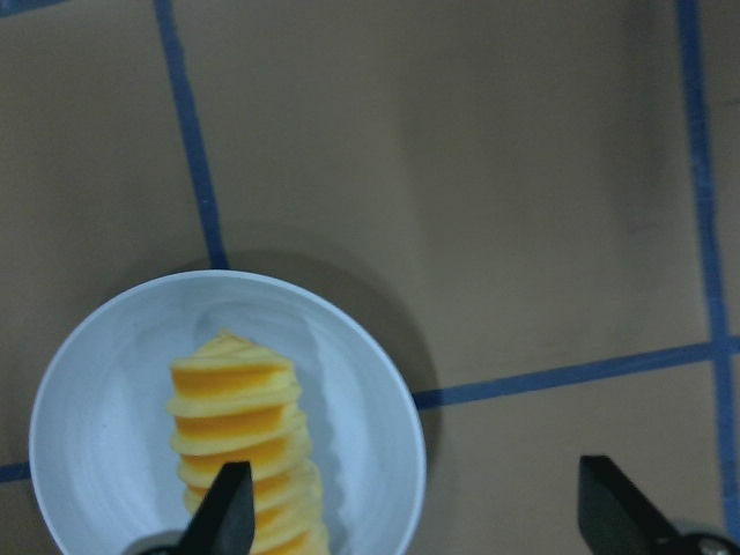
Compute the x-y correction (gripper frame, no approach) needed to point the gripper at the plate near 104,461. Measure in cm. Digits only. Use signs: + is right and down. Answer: (-15.8, 5.8)
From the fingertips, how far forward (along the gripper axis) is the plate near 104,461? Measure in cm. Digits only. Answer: 12.7
